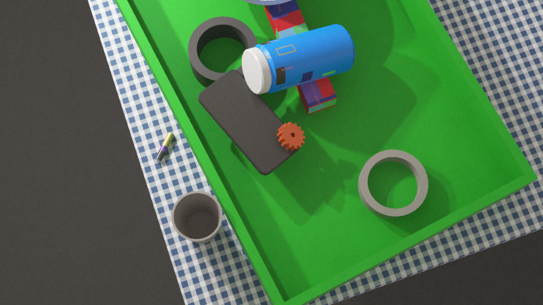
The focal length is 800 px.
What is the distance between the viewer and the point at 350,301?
188.0cm

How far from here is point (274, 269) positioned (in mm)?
1130

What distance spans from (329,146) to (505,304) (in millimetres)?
922

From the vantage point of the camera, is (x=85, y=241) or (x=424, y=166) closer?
(x=424, y=166)

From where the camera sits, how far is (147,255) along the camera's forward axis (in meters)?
1.902

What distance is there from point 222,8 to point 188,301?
0.448m

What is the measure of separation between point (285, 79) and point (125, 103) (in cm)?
25.6

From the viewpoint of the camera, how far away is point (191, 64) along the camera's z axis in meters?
1.159

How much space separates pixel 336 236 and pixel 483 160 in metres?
0.247

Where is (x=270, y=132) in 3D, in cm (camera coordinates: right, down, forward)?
(-0.1, -2.8, 112.8)

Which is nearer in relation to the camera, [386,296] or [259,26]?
[259,26]

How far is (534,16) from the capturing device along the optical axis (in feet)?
4.064

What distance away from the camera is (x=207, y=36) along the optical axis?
1.193 m

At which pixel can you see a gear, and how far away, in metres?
(291, 136), 1.114 metres

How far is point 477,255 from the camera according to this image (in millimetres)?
1912

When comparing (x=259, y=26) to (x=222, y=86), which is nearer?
(x=222, y=86)

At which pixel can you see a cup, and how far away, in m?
[197,216], 1.147 m

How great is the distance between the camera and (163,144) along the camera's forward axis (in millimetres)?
1168

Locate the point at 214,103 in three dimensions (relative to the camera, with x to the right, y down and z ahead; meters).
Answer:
(-0.081, -0.070, 1.128)
